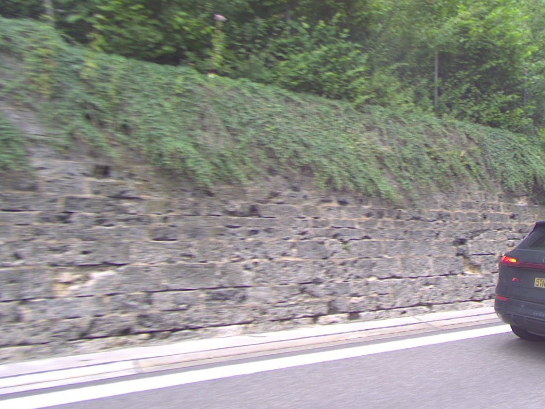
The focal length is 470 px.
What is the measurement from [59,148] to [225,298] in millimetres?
2451

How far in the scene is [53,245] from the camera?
5247mm

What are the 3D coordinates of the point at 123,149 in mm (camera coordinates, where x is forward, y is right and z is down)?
(5762, -1724, -610)

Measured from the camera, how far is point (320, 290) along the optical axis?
21.1 feet

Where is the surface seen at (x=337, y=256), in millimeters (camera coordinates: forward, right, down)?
(6602, 940, 712)

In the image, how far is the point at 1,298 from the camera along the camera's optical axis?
4891 mm

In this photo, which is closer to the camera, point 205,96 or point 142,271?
point 142,271

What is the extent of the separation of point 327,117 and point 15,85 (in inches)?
156

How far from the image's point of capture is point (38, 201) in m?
5.31

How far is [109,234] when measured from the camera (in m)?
5.44

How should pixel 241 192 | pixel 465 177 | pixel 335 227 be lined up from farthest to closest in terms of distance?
1. pixel 465 177
2. pixel 335 227
3. pixel 241 192

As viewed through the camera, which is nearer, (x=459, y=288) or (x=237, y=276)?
(x=459, y=288)

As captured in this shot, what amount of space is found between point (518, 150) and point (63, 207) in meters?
8.00

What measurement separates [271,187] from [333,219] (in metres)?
1.01

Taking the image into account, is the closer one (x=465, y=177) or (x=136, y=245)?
(x=136, y=245)

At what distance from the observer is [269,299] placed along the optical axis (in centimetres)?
597

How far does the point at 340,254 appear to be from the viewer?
6.57 metres

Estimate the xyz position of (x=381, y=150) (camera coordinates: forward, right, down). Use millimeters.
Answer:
(7324, 1744, -830)

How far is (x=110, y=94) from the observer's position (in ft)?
18.9

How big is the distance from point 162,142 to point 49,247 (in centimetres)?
165

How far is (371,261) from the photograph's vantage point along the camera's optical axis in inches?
268

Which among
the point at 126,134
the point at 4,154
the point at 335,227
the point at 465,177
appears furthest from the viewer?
the point at 465,177

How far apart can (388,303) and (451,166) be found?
9.31 feet
